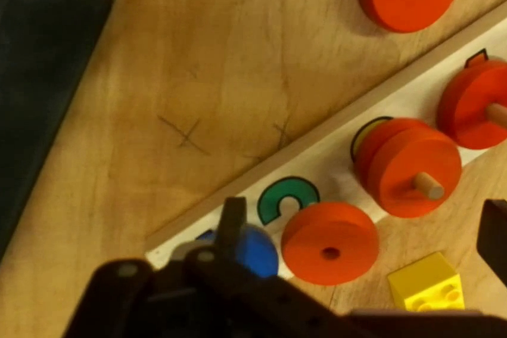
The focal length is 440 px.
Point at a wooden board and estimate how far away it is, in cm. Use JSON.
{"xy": [341, 161], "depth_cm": 17.8}
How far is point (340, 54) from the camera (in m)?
0.170
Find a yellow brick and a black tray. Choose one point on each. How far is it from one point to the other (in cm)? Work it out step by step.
Yellow brick: at (424, 282), depth ~ 22.3 cm
Black tray: at (6, 136), depth ~ 13.8 cm
Offset across the image ~ 17.4 cm
Depth offset = 22.3 - 13.8 = 8.5 cm
Total distance = sqrt(offset across the image**2 + depth offset**2) = sqrt(17.4**2 + 8.5**2) = 19.4 cm
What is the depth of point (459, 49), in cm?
16.9
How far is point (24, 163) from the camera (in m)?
0.143
